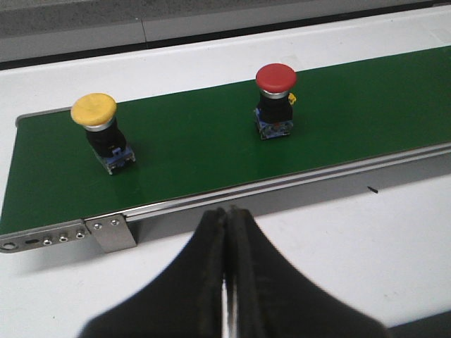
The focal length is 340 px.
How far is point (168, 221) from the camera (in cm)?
38.9
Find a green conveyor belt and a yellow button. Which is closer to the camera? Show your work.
Green conveyor belt: at (196, 142), depth ≈ 36.9 cm
Yellow button: at (93, 109), depth ≈ 29.0 cm
Comparison: 29.0 < 36.9
Answer: yellow button
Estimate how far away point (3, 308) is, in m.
0.334
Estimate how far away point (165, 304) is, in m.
0.064
